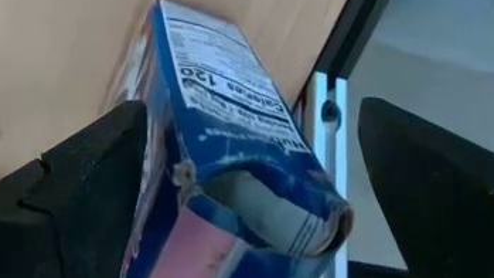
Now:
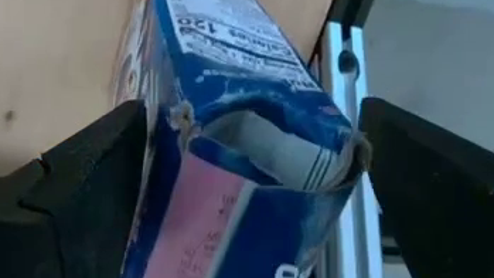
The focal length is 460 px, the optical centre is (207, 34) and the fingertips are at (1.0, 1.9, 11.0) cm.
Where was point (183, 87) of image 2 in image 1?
[186, 143]
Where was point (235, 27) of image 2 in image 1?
[233, 80]
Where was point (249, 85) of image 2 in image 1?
[248, 148]
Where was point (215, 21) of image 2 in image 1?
[215, 73]
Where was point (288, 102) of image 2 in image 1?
[281, 167]
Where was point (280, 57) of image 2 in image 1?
[273, 113]
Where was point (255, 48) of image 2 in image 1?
[250, 103]
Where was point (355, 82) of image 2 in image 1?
[336, 133]
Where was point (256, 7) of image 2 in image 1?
[252, 58]
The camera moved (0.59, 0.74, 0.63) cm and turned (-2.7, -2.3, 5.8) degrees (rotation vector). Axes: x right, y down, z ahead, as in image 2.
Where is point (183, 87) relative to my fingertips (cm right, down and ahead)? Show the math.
In image 1: (186, 143)
Lens distortion: small
Corrected for the turn = (186, 143) rotated by (2.7, 2.3, -5.8) degrees = (214, 121)
Disparity in y = 121 - 87 = 34 px
Pixels from centre = 121 - 34 = 87 px
Depth = (focal length * move down - pixels from centre * move ahead) / disparity = (460 * 0.74 - 87 * 0.63) / 34 = (340.4 - 54.81) / 34 = 285.59 / 34 = 8.4 cm
Right of the camera = (x - centre x) * depth / focal length = (183 - 207) * 8.4 / 460 = -0.4 cm
Down from the camera = (y - centre y) * depth / focal length = (87 - 34) * 8.4 / 460 = 1.0 cm
Offset = (right, down, depth) - fingertips = (-0.4, 1.0, 8.4) - (1.0, 1.9, 11.0) = (-1.4, -0.9, -2.6) cm
Is that point where the fingertips would close? maybe
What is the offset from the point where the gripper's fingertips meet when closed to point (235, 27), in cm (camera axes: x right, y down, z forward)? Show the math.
In image 1: (233, 80)
Lens distortion: small
Corrected for the turn = (233, 80) rotated by (2.7, 2.3, -5.8) degrees = (255, 55)
Disparity in y = 55 - 27 = 28 px
Pixels from centre = 55 - 34 = 21 px
Depth = (focal length * move down - pixels from centre * move ahead) / disparity = (460 * 0.74 - 21 * 0.63) / 28 = (340.4 - 13.23) / 28 = 327.17 / 28 = 11.7 cm
Right of the camera = (x - centre x) * depth / focal length = (235 - 207) * 11.7 / 460 = 0.7 cm
Down from the camera = (y - centre y) * depth / focal length = (27 - 34) * 11.7 / 460 = -0.2 cm
Offset = (right, down, depth) - fingertips = (0.7, -0.2, 11.7) - (1.0, 1.9, 11.0) = (-0.3, -2.1, 0.7) cm
Is that point where the fingertips would close? maybe
